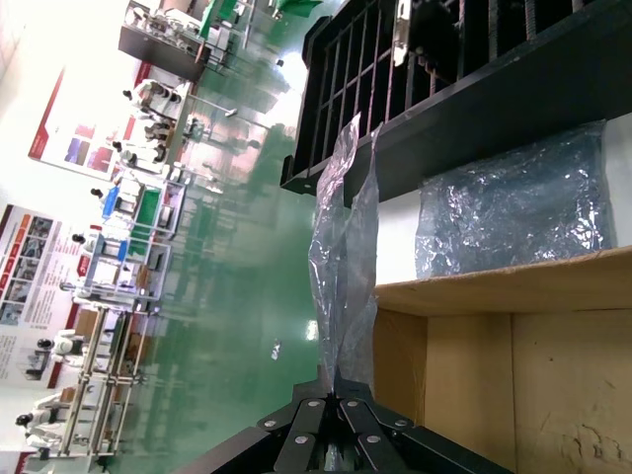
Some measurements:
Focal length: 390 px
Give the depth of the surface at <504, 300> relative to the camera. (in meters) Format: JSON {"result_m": 0.36}
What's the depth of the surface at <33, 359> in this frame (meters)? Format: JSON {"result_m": 6.43}
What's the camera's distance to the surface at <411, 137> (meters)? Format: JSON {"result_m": 0.47}
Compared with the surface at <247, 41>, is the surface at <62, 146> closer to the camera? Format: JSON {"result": false}
